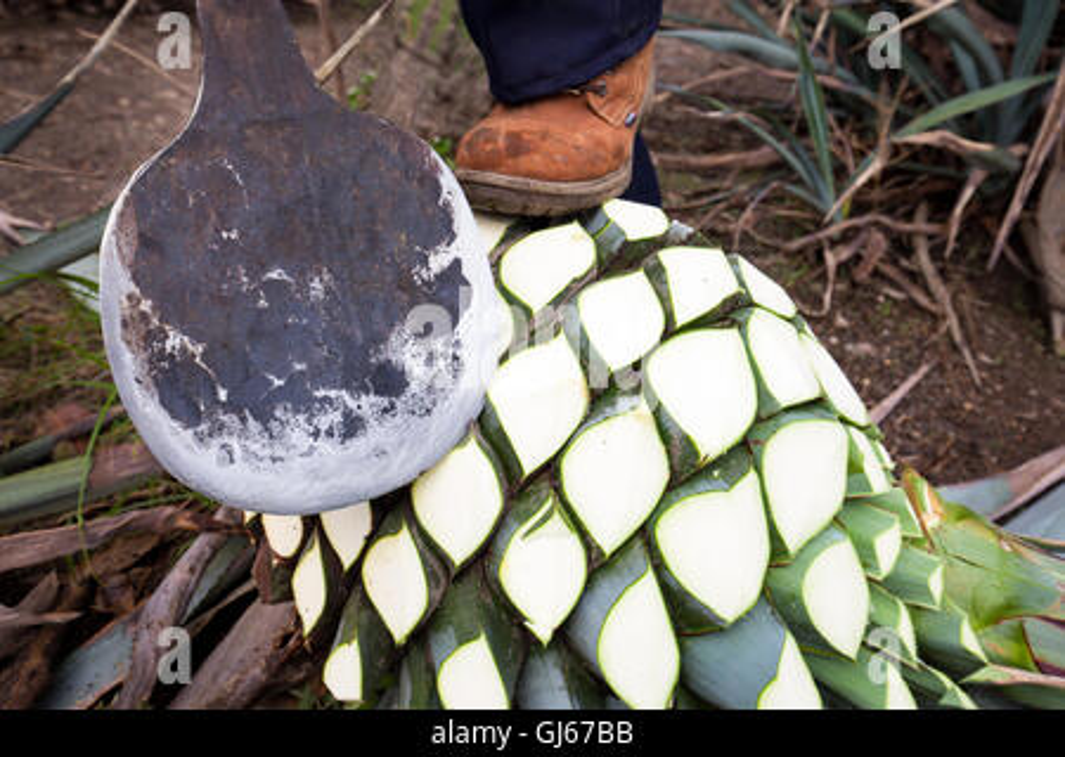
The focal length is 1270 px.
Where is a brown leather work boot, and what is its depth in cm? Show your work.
Location: (559, 145)
Endpoints: (467, 195), (652, 93)
Span in pixels = sqrt((652 - 467)^2 + (195 - 93)^2) = 211 px
Real span ≈ 19.5 cm
Distance from the camera = focal length * real span / span in pixels = 1270 * 19.5 / 211 = 117.4 cm
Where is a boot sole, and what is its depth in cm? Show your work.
Location: (547, 192)
Endpoints: (474, 206), (630, 159)
Span in pixels = sqrt((630 - 474)^2 + (206 - 159)^2) = 163 px
Real span ≈ 13.6 cm
Distance from the camera = focal length * real span / span in pixels = 1270 * 13.6 / 163 = 106.0 cm
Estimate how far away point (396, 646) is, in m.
0.927
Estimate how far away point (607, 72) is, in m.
1.336
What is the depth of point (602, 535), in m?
0.890
